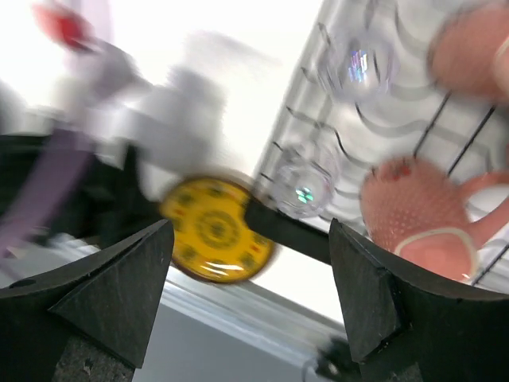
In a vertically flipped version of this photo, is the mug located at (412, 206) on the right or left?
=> Right
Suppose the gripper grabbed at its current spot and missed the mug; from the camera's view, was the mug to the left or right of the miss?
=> Right
